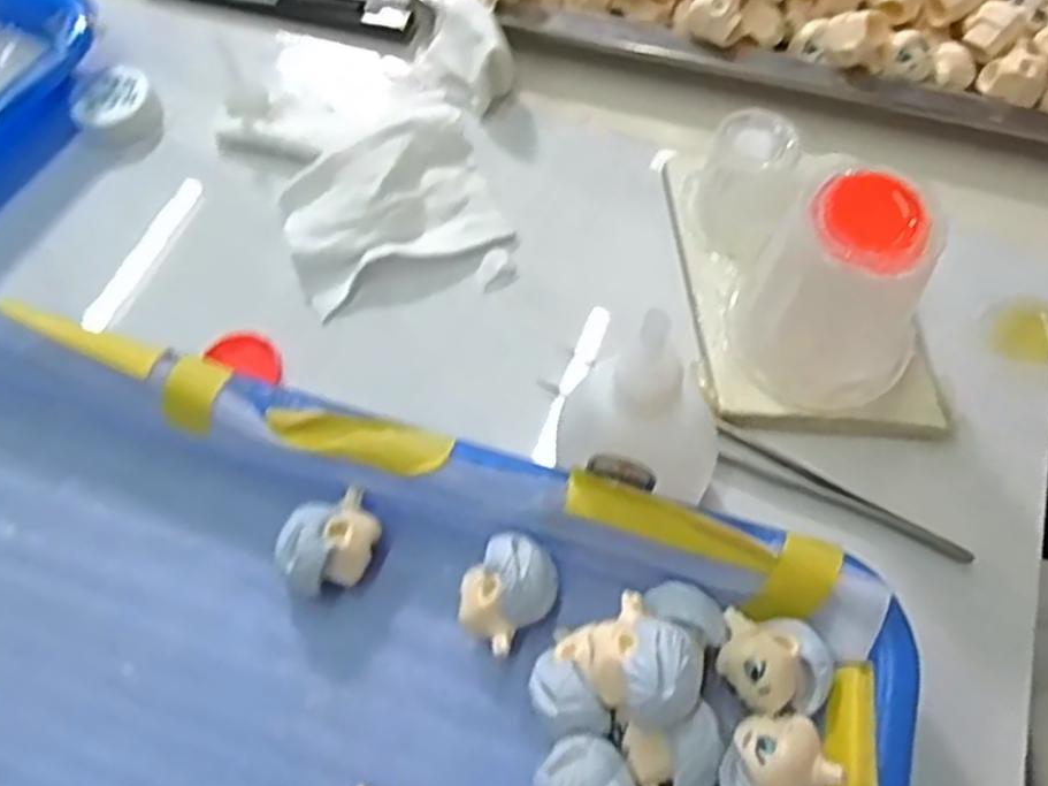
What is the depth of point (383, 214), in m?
0.299
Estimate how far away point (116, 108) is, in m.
0.323
